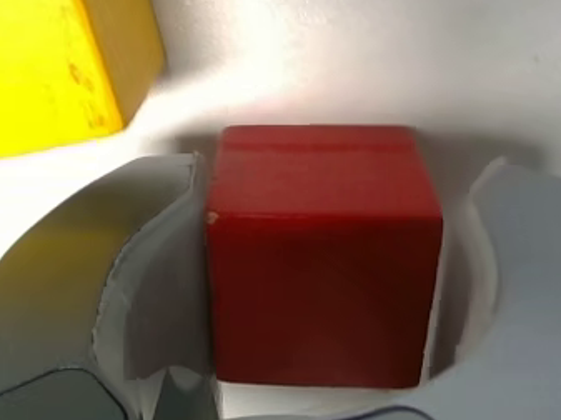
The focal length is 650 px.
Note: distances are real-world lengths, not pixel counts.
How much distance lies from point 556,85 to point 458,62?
21 millimetres

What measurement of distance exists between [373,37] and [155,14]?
0.148 ft

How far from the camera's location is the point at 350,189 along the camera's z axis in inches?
4.67

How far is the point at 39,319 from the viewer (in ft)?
0.259

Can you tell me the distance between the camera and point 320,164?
0.127 m

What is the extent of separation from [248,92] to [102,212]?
0.179ft

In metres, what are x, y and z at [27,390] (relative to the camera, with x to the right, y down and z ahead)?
(-0.028, 0.020, 0.070)

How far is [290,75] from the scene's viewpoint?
14.1 cm

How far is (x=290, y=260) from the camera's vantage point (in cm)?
11.3

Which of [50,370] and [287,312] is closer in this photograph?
[50,370]

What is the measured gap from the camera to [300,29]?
136 millimetres

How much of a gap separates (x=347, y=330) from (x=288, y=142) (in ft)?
0.136

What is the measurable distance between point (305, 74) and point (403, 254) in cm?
4.8

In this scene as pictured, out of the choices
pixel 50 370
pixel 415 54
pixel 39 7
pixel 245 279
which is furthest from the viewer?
pixel 415 54

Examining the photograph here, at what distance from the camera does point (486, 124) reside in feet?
0.480

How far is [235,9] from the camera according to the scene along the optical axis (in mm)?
134

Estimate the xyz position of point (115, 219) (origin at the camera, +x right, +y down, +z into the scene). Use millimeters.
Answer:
(-25, 1, 97)

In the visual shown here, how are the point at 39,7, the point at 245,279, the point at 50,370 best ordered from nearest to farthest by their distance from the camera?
the point at 50,370
the point at 39,7
the point at 245,279

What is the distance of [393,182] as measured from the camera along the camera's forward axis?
0.396 ft

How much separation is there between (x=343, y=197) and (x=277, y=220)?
0.013 meters

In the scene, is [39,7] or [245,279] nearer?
[39,7]

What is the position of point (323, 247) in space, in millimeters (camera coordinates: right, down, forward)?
(7, 6, 112)

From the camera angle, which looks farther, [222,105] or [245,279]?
[222,105]
